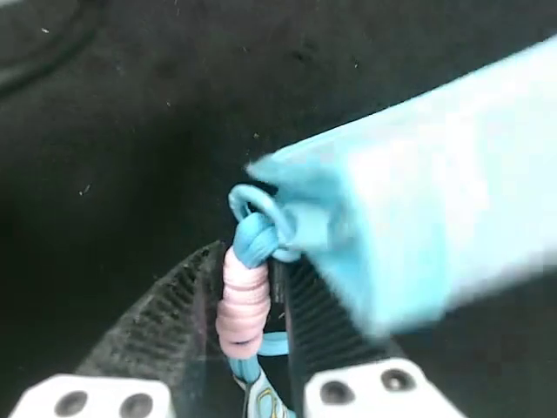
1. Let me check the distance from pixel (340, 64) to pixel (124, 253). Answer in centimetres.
12.2 cm.
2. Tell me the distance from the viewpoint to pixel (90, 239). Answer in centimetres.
14.6 cm.
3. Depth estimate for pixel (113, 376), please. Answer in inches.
3.2 in.
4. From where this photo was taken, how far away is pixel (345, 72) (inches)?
6.9 in.
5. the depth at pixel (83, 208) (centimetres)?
14.7 cm.
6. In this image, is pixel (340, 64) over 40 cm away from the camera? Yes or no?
No.
